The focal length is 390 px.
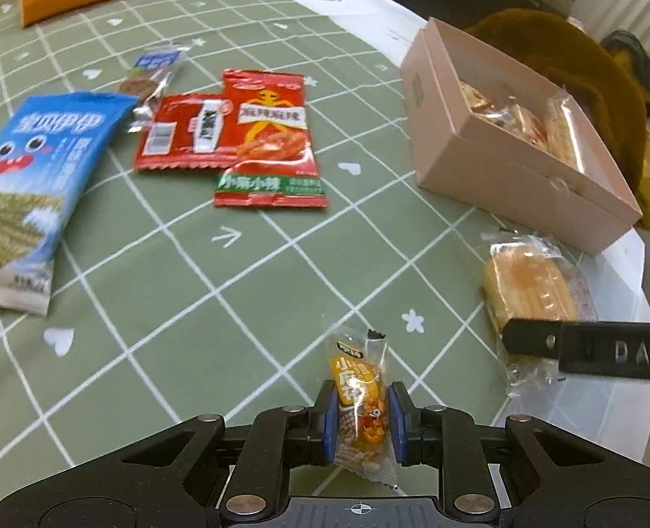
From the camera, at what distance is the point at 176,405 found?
0.144 meters

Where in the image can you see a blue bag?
(22, 184)

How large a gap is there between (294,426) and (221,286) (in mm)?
98

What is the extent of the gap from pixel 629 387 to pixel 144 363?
0.340 metres

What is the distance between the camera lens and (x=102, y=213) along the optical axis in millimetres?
182

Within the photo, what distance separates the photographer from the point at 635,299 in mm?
296

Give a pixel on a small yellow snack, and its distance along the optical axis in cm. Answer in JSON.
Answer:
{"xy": [361, 407], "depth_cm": 13.5}

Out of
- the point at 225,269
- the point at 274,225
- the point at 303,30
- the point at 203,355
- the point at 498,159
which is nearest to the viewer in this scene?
the point at 203,355

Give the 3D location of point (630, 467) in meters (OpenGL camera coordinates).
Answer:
(0.062, -0.041, -0.052)

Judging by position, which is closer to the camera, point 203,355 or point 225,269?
point 203,355

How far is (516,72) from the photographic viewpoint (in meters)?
0.351

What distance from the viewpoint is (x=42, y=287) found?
141 mm

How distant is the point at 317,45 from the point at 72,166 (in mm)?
269

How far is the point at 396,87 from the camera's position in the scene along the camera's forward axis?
1.117ft

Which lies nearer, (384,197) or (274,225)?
(274,225)

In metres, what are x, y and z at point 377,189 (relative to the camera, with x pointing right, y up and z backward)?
(0.034, 0.049, -0.249)

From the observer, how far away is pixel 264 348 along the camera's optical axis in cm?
17.0

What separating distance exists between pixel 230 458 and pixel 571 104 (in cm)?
47.1

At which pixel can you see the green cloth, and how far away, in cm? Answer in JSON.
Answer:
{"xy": [177, 278], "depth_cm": 17.6}

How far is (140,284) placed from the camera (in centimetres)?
16.8
